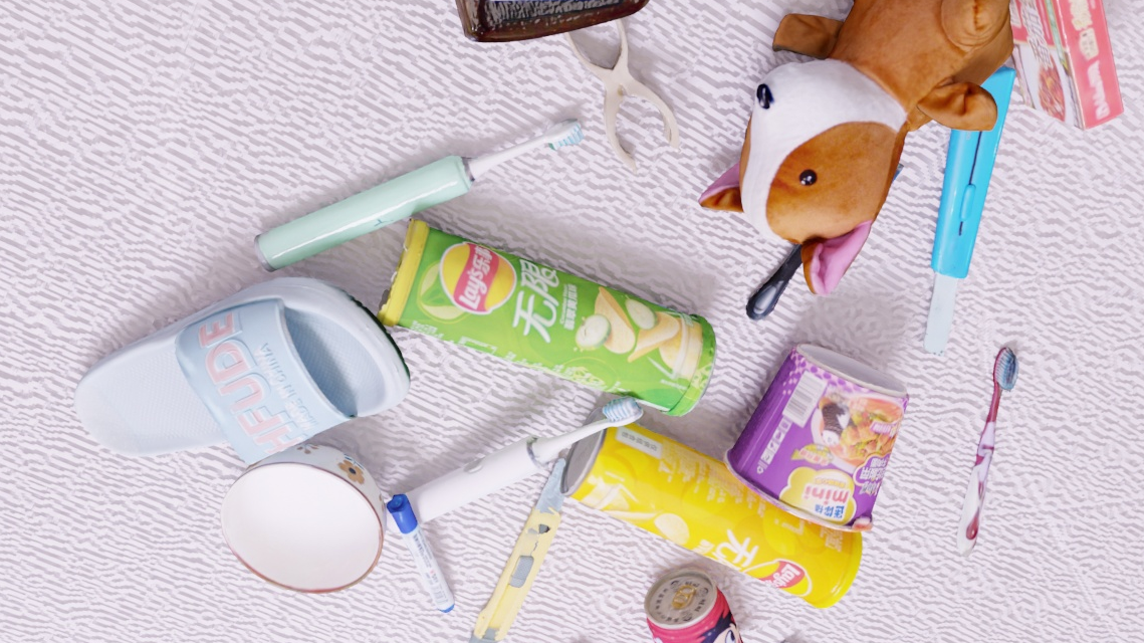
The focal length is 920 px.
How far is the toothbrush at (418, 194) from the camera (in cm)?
58.8
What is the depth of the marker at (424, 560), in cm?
68.9
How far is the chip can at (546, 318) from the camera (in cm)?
60.8
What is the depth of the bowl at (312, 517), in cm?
65.8
